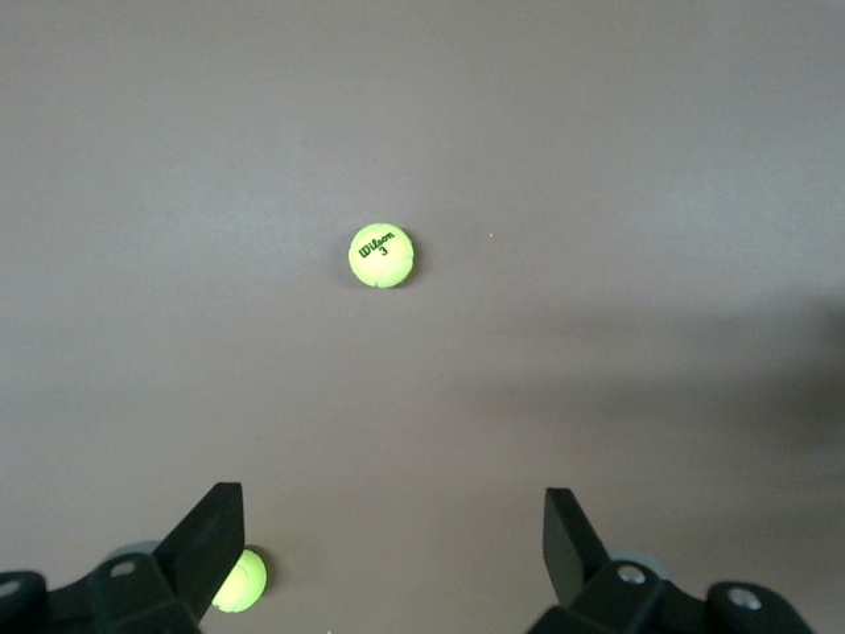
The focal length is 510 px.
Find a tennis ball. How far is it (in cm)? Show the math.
Location: (383, 250)
Edge pixels: (381, 223), (381, 287)
Apparent size = 287 - 223 = 64 px
Physical size ~ 6.6 cm
Distance from the camera = focal length * physical size / apparent size = 510 * 6.6 / 64 = 52.6 cm
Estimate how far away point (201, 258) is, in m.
0.591
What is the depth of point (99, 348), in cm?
60.8
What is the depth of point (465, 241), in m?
0.578
